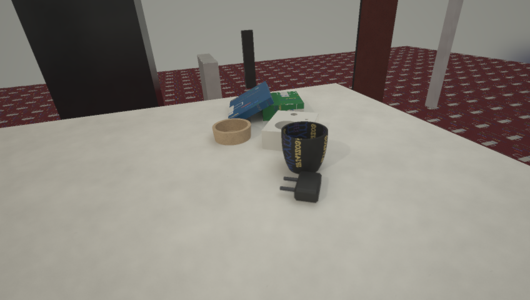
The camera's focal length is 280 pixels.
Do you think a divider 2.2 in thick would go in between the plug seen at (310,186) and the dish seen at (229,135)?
Yes.

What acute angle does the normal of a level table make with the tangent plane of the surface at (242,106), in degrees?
64°.

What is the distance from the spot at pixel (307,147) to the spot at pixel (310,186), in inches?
1.8 in.

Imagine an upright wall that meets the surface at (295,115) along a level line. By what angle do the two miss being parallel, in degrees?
86°.

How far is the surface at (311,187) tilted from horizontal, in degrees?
2°.

